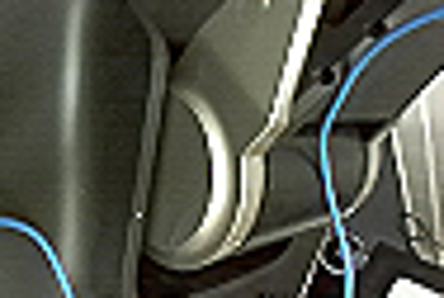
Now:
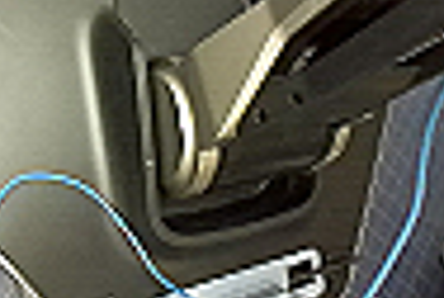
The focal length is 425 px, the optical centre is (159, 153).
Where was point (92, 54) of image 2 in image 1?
[85, 40]
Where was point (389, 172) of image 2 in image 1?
hidden
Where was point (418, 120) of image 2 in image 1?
hidden
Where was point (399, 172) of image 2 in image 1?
hidden
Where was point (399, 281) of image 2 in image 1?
hidden
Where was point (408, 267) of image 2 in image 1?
hidden
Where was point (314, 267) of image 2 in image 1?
out of view
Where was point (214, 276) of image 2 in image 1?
out of view
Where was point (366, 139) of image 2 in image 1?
hidden
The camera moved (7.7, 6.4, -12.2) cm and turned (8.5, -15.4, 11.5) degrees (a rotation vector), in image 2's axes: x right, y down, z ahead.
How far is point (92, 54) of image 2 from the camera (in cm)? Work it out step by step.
Same point in image 1: (85, 40)
Lens distortion: small
Corrected for the turn = (85, 40) rotated by (-8.5, 15.4, -11.5) degrees = (186, 112)
Shift in x = 186 - 92 = 94 px
Pixels from centre = 186 - 159 = 27 px
Depth = (focal length × move right - pixels from centre × move ahead) / shift = (425 × 7.7 - 27 × (-12.2)) / 94 = (3272.5 - (-329.4)) / 94 = 3601.9 / 94 = 38.3 cm
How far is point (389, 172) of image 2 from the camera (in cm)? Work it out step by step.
Same point in image 1: hidden, so can't triangulate
Estimated depth ≈ 107.2 cm
